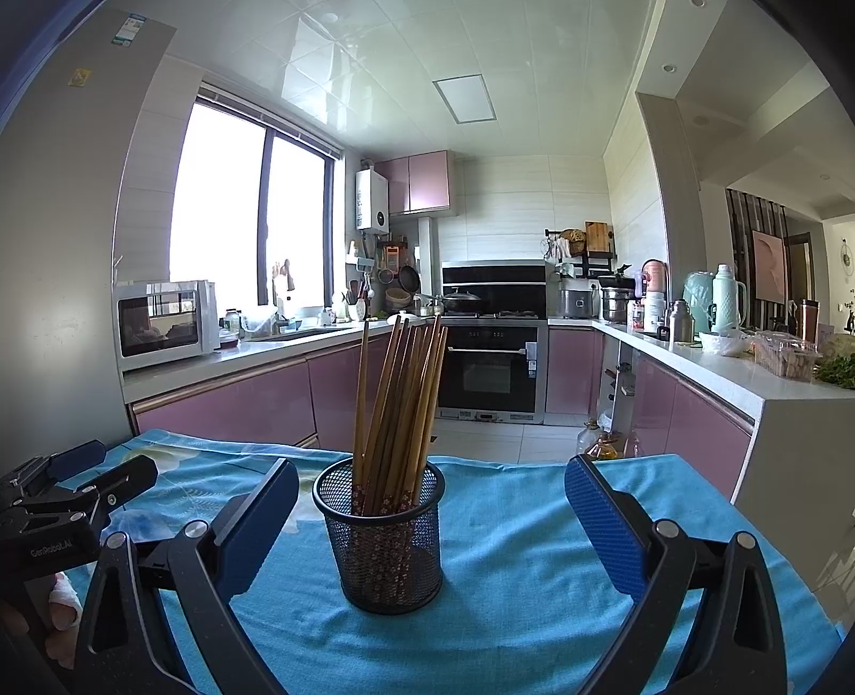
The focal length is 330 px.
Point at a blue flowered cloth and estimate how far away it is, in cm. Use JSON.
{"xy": [527, 611], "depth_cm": 17.5}
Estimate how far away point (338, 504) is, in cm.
21.9
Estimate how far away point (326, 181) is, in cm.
217.3
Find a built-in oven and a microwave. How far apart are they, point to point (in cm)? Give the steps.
Built-in oven: at (494, 379), depth ≈ 234.7 cm
Microwave: at (161, 322), depth ≈ 72.2 cm
Offset across the image ≈ 127.9 cm
Depth offset = 234.7 - 72.2 = 162.5 cm
Straight-line distance = sqrt(offset across the image^2 + depth offset^2) = sqrt(127.9^2 + 162.5^2) = 206.8 cm
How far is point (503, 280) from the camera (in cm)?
256.2
